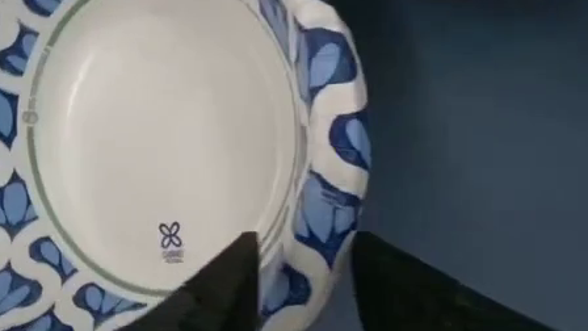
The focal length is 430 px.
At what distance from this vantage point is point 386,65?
0.15m

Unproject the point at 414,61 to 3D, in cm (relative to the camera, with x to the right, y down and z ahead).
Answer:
(4.1, -3.6, 14.9)

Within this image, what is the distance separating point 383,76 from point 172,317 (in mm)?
117

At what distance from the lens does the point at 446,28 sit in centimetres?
14.7

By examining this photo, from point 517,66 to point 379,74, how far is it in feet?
0.14

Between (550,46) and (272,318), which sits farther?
(550,46)

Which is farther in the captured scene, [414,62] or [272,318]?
[414,62]

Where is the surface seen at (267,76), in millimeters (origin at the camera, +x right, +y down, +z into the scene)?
(-10, -31, 150)

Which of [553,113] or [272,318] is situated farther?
[553,113]

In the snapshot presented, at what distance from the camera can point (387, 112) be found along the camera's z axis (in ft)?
0.49

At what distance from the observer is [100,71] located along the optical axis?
0.17m

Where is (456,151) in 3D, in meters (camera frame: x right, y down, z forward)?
(0.053, -0.004, 0.143)

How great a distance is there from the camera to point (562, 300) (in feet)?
0.43

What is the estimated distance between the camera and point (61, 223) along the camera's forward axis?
0.16 meters

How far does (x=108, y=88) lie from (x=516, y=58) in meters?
0.15

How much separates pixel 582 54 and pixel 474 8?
35 mm

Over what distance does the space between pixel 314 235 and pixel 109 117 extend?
114 mm

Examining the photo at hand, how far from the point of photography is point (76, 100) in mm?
171

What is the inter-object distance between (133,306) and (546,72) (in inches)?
6.26

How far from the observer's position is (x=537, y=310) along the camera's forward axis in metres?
0.13

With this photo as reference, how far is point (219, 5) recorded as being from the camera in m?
0.15
